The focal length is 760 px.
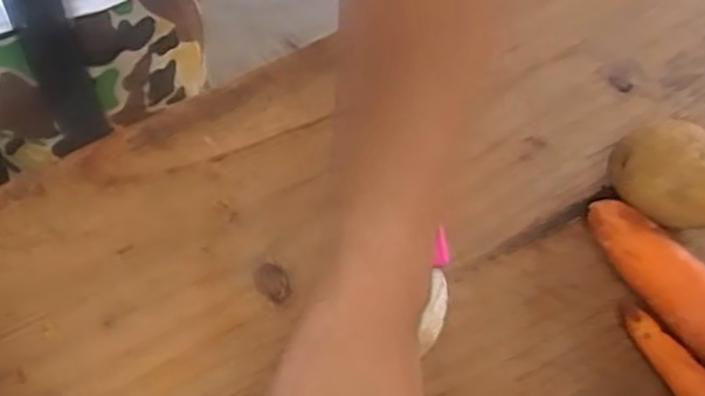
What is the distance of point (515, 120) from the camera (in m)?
0.46

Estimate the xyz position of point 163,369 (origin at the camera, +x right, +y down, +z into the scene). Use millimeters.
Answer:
(-93, 84, 354)

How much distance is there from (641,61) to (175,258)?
30.6cm

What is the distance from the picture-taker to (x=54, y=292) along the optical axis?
1.207 ft

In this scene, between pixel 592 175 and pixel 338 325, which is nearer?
pixel 338 325

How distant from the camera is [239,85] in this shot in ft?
1.47

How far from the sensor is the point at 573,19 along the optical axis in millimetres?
504

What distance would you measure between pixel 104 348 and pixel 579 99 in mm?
307

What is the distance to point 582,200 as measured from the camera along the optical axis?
438 millimetres

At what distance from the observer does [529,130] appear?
455 mm

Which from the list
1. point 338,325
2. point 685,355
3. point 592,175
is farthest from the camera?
point 592,175

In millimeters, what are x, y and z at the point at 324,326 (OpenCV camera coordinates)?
(-11, 46, 264)

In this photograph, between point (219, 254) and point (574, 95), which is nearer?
point (219, 254)

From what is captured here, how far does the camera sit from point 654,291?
1.293ft

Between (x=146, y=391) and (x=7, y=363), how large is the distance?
71 mm

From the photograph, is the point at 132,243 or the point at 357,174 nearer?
the point at 357,174

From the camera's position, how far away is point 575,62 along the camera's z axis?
0.49m

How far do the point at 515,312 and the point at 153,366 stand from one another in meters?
0.19

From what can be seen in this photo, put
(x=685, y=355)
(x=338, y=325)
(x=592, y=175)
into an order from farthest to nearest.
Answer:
1. (x=592, y=175)
2. (x=685, y=355)
3. (x=338, y=325)

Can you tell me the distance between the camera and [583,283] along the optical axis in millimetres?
410

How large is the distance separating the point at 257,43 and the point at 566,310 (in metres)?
1.32

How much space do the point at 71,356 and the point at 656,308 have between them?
291mm

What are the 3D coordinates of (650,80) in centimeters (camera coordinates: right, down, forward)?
(17.4, -6.7, 48.6)
